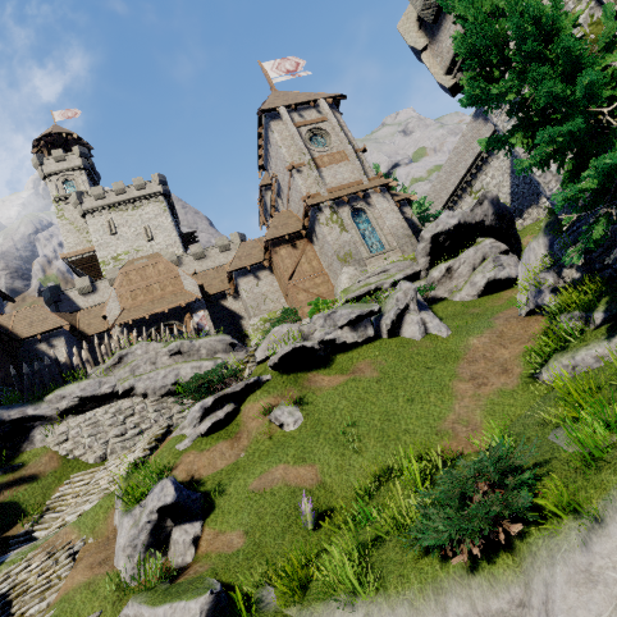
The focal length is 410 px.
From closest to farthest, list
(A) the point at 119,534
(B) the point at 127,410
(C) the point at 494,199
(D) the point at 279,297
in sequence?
(A) the point at 119,534
(B) the point at 127,410
(C) the point at 494,199
(D) the point at 279,297

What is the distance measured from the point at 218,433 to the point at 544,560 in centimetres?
1121

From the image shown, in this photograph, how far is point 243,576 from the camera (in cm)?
894

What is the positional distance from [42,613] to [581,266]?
16959 mm

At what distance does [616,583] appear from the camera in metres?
4.19

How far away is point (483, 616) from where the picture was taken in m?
5.09

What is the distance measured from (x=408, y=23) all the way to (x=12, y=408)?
942 inches

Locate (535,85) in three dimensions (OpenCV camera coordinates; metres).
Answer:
(4.42, -4.34, 7.34)

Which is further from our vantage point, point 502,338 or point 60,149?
point 60,149

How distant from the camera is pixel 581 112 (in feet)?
25.2

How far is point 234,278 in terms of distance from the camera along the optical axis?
109ft

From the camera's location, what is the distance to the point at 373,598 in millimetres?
6080

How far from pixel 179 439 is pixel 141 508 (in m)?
3.59

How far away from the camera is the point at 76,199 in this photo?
55140 mm

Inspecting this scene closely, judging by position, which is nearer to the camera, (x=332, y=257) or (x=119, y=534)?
(x=119, y=534)

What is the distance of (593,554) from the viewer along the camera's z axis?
4.40 m

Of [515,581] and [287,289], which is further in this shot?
[287,289]

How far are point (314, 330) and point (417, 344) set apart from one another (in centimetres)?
425

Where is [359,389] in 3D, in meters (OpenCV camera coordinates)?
(1.84, 2.81, 14.34)

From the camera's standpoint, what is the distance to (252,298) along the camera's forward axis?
32014mm

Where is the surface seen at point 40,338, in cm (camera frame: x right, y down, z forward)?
(-1737, 187, 2892)

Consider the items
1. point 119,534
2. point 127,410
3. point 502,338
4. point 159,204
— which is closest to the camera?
point 119,534

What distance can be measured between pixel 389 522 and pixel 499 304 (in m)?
14.4
